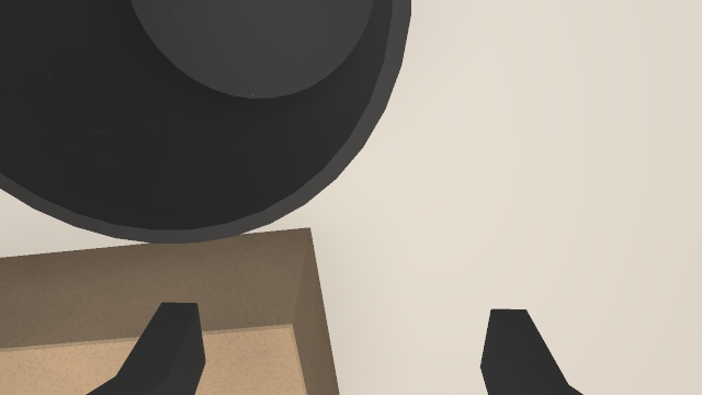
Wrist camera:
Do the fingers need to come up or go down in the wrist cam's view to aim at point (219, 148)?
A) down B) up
B) up
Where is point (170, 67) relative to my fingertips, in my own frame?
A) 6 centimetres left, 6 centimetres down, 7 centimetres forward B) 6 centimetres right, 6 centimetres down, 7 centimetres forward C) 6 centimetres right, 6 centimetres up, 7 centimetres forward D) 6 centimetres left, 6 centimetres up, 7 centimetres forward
D) 6 centimetres left, 6 centimetres up, 7 centimetres forward
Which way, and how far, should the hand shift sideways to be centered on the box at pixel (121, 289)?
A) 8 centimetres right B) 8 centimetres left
B) 8 centimetres left
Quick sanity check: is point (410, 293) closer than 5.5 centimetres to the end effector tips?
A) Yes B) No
B) No
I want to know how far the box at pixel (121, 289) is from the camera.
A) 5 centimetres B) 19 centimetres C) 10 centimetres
B) 19 centimetres
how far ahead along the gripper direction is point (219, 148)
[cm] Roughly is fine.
2 centimetres
